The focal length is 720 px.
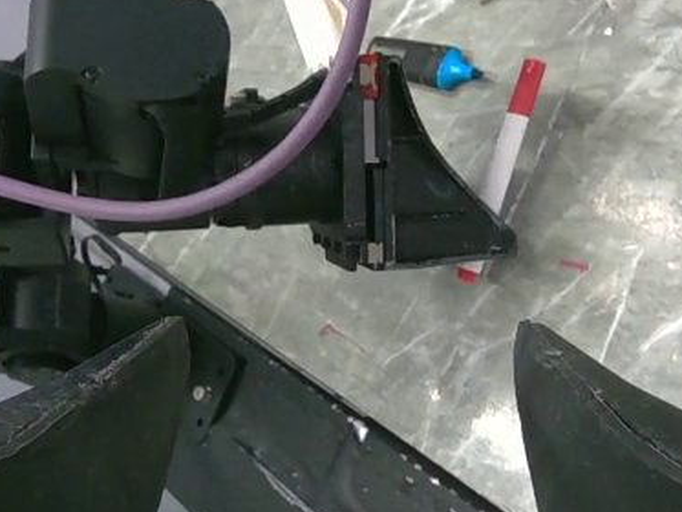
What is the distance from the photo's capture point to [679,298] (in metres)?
0.329

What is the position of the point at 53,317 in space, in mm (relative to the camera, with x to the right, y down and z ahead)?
(-182, 39, 465)

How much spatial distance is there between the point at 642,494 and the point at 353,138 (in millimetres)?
256

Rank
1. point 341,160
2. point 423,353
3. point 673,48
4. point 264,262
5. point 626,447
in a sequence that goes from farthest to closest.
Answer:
point 264,262, point 423,353, point 673,48, point 341,160, point 626,447

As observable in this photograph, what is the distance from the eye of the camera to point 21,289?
1.498ft

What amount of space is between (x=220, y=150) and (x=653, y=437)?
25.0 cm

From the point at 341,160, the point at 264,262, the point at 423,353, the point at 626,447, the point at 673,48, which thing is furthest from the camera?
the point at 264,262

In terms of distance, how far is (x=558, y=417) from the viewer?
4.37 inches

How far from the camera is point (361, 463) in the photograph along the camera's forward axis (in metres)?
0.425

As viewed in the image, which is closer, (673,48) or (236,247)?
(673,48)

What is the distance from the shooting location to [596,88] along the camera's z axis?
38.2 cm

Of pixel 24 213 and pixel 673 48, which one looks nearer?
pixel 24 213

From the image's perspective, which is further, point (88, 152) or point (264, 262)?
point (264, 262)

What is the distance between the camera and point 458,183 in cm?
35.6

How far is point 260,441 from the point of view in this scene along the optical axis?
0.480m

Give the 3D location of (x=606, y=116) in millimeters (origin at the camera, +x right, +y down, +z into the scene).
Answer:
(141, -74, 374)

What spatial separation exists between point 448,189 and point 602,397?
264 millimetres

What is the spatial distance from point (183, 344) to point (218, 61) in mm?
132

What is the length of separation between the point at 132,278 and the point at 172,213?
37.2cm

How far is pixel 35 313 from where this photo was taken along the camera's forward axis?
45.7cm

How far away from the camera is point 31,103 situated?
0.828 feet

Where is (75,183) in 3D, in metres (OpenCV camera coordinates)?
(-0.107, -0.029, 0.294)

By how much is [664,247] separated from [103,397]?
0.302m
